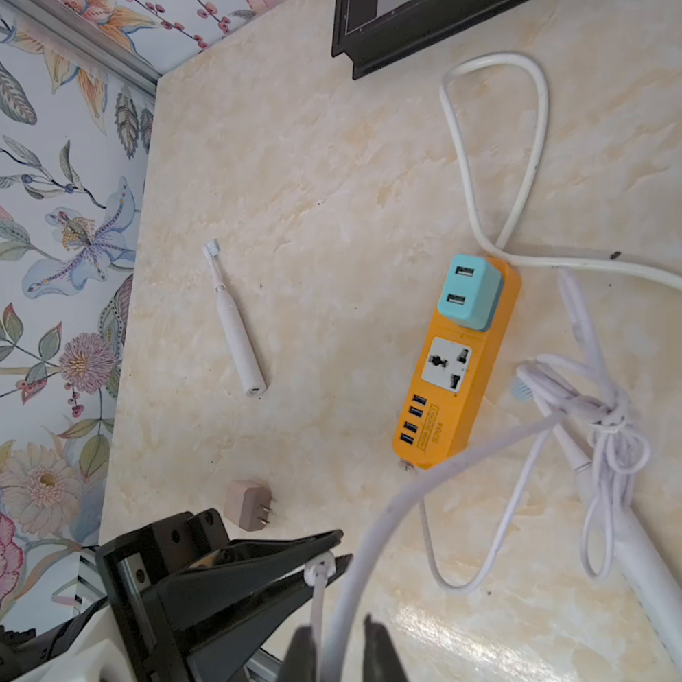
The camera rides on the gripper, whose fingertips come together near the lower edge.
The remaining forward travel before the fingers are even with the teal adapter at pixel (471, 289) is 23.8 cm.
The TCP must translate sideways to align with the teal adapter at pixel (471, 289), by 8.4 cm right.
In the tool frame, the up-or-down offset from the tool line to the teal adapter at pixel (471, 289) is 1.1 cm up.
